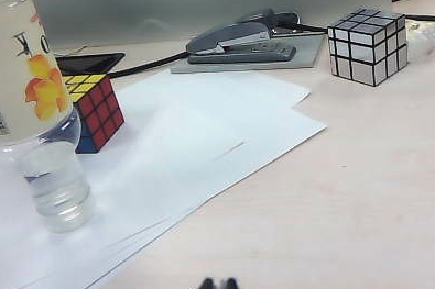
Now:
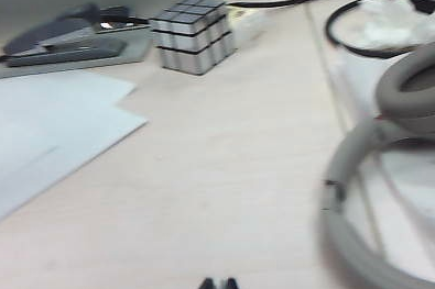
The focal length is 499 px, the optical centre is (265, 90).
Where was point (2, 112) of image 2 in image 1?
[189, 105]
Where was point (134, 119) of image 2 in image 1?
[314, 123]
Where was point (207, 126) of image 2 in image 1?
[390, 139]
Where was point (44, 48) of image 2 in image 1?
[222, 49]
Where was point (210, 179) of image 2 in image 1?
[401, 193]
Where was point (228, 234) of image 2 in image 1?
[429, 252]
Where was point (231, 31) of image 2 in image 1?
[407, 44]
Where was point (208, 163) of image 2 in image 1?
[397, 176]
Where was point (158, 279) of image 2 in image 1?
[361, 286]
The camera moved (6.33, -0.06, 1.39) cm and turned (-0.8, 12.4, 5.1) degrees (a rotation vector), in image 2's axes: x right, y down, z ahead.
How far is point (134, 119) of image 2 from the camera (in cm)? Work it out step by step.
Same point in image 1: (314, 123)
Lens distortion: small
With the camera's turn undone = (314, 123) rotated by (0.8, -12.4, -5.1) degrees = (208, 116)
Parallax in x = 208 - 134 = 74 px
Pixels from centre = 208 - 265 = -57 px
Depth = (focal length * move right - pixels from centre * move ahead) / parallax = (499 * 6.33 - (-57) * 1.39) / 74 = (3158.67 - (-79.23)) / 74 = 3237.9 / 74 = 43.8 cm
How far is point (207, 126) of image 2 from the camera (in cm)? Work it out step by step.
Same point in image 1: (390, 139)
Lens distortion: small
With the camera's turn undone = (390, 139) rotated by (0.8, -12.4, -5.1) degrees = (283, 124)
Parallax in x = 283 - 207 = 76 px
Pixels from centre = 283 - 265 = 18 px
Depth = (focal length * move right - pixels from centre * move ahead) / parallax = (499 * 6.33 - 18 * 1.39) / 76 = (3158.67 - 25.02) / 76 = 3133.65 / 76 = 41.2 cm
